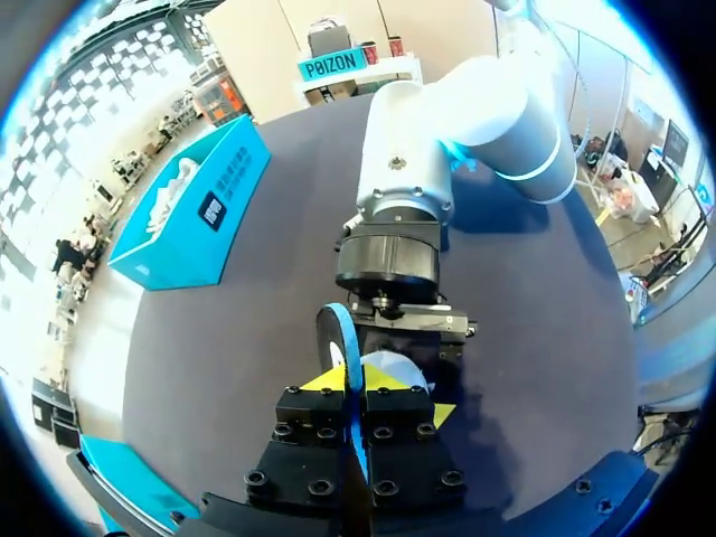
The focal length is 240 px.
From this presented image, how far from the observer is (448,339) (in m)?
0.17

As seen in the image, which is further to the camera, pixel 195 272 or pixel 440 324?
pixel 195 272

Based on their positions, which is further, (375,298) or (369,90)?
(369,90)

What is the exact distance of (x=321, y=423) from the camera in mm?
72

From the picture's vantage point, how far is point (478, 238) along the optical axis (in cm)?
27.5

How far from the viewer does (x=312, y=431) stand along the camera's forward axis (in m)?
0.07

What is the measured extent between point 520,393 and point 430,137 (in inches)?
10.86

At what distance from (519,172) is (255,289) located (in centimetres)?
36.1

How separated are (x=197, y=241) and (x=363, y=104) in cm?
58.1

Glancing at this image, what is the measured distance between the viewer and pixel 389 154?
19.3cm

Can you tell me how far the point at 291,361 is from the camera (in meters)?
0.26

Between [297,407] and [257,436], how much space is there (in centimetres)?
23.3

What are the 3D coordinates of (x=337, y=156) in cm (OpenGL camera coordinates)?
(-3.9, 24.1, -44.0)

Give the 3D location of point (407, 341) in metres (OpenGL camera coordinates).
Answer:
(0.045, -0.059, -0.198)

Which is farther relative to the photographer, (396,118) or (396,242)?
(396,118)

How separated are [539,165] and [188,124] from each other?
8192 mm

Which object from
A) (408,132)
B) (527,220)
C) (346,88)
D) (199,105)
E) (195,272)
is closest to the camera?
(408,132)

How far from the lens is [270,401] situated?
0.24m

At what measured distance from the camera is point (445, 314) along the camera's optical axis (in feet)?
0.56

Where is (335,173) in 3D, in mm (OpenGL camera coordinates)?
(-39, 185, -410)

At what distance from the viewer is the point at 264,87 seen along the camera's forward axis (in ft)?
5.43

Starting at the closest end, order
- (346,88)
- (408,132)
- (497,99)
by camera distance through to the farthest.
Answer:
(497,99) → (408,132) → (346,88)

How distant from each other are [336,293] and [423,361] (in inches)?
5.44
